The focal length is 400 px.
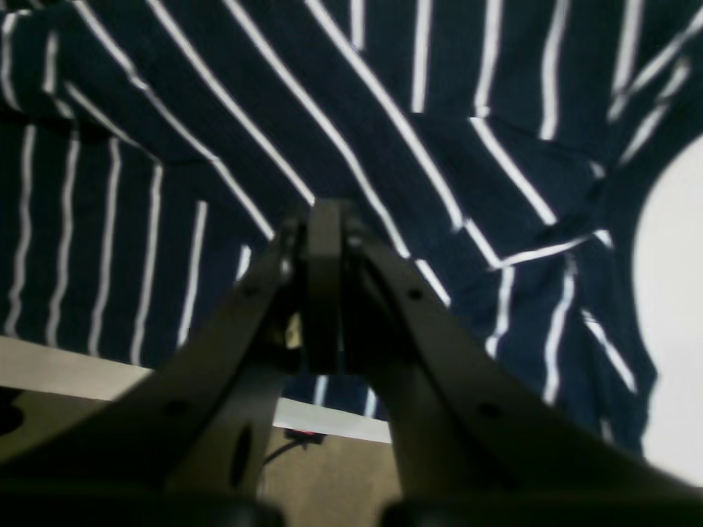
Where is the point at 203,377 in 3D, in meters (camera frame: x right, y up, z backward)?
(-0.023, -0.018, -0.061)

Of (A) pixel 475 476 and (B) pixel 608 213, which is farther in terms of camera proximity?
(B) pixel 608 213

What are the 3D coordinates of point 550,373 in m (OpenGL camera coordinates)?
(0.099, -0.055, -0.206)

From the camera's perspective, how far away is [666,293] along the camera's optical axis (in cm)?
19.7

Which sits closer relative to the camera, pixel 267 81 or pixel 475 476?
pixel 475 476

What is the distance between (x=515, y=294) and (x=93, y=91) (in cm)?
23.5

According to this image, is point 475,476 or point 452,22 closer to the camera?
point 475,476

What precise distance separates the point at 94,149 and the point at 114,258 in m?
0.059

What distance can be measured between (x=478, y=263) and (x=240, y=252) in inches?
4.82

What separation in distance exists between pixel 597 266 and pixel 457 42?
0.404 ft

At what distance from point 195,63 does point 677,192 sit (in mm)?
234

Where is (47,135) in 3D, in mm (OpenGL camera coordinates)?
(-165, 70, -209)

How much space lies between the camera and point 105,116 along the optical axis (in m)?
0.200

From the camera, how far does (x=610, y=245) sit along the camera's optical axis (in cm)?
19.5

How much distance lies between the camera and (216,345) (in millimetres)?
68

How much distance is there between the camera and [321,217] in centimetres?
10.7

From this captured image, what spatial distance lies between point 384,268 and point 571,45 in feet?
0.527

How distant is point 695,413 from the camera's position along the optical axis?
0.673 ft

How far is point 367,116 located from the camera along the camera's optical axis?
0.194m

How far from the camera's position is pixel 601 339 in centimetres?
20.2

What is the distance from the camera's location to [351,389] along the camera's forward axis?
0.218 metres
